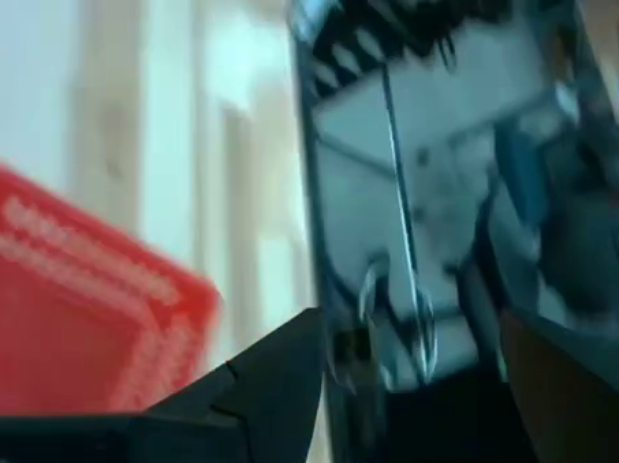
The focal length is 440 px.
> Robot, how far forward along the approach axis is the red basket at column 53, row 314 from your fingertips?
0.090 m
> Looking at the image, does the red basket at column 53, row 314 sit to the right of the end effector? Answer yes or no.
no
